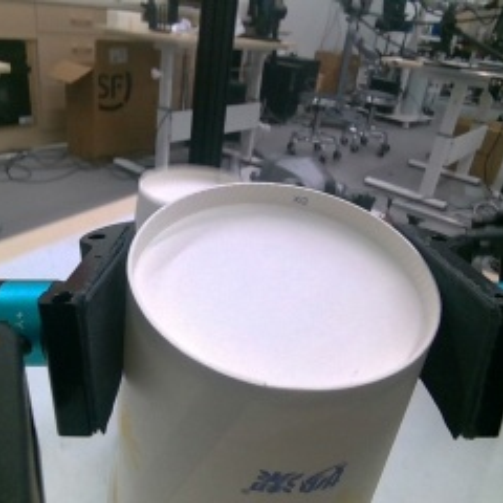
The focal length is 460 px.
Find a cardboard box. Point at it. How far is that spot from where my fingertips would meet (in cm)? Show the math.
Where the fingertips would meet: pixel (261, 281), depth: about 11.4 cm
Cardboard box: pixel (112, 86), depth: about 245.9 cm
Forward = object depth - fingertip depth = 245.9 - 11.4 = 234.5 cm
Right of the fingertips: about -60.7 cm
Down from the fingertips: about -89.7 cm
Straight-line distance = sqrt(forward^2 + right^2 + down^2) = sqrt(234.5^2 + (-60.7)^2 + (-89.7)^2) = 258.3 cm
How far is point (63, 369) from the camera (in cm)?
7.7
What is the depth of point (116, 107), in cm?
253.4
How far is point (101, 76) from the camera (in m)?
2.394
